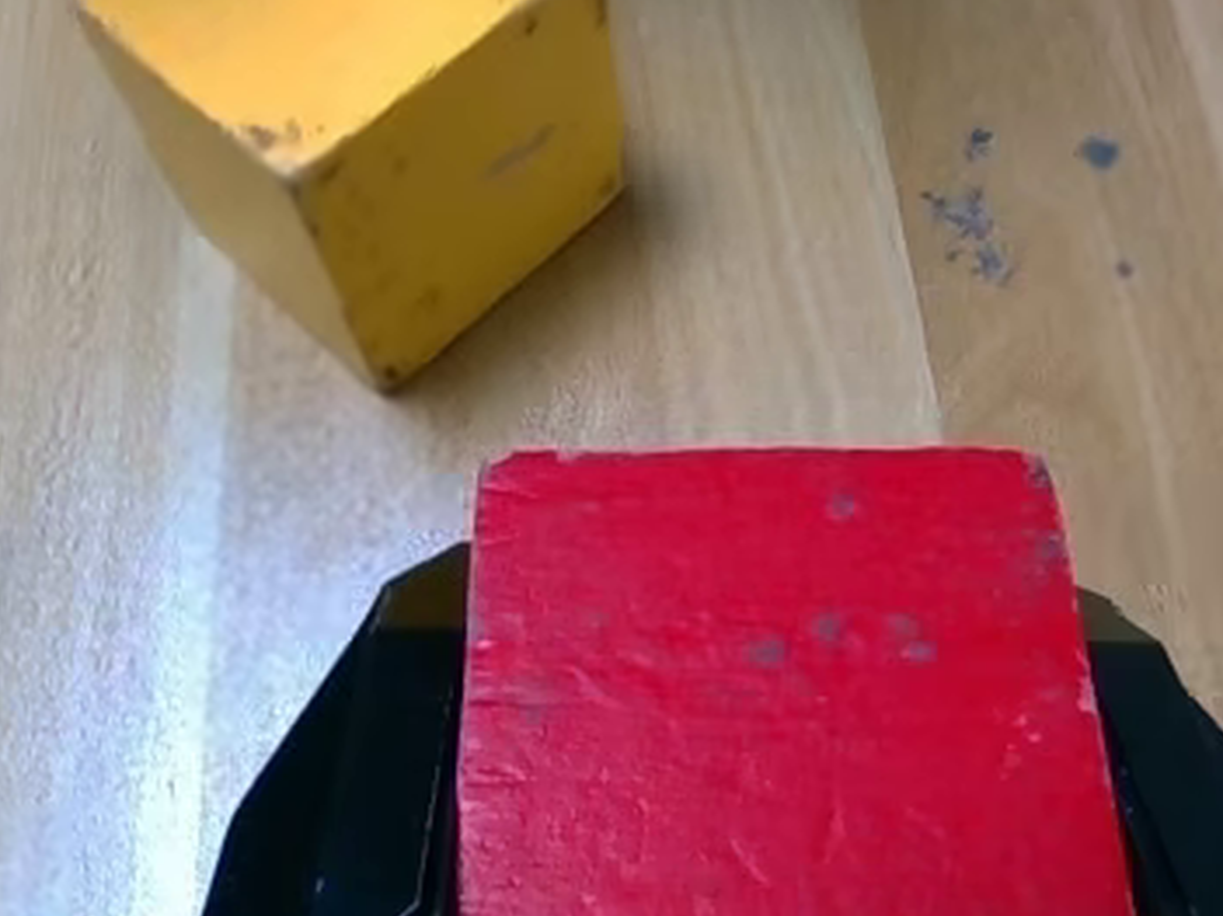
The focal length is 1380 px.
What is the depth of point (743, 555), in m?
0.094
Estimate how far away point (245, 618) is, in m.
0.150
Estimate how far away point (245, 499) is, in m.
0.156
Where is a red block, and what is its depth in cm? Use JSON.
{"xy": [778, 743], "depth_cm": 8.7}
